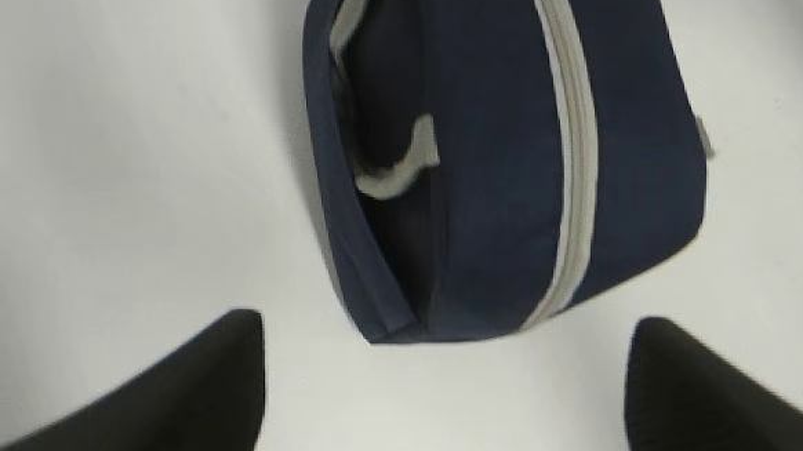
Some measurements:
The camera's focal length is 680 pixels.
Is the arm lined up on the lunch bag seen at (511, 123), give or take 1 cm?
No
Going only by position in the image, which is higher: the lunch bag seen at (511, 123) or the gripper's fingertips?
The lunch bag seen at (511, 123)
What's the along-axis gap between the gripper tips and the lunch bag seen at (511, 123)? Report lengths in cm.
15.5
